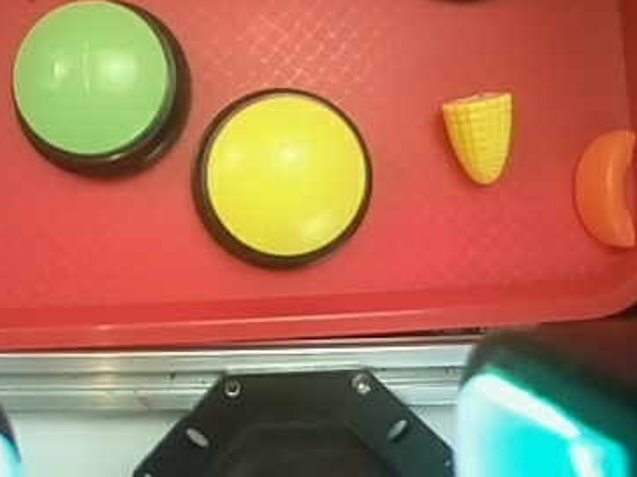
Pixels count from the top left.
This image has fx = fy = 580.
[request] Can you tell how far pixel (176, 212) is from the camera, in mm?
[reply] 304 millimeters
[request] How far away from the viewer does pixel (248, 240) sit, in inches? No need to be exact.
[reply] 11 inches
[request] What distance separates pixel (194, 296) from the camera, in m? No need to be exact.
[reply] 0.31 meters
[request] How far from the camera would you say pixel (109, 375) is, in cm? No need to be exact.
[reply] 30 centimeters
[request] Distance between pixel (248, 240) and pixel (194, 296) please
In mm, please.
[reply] 52 millimeters
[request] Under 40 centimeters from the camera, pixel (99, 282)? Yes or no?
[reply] Yes
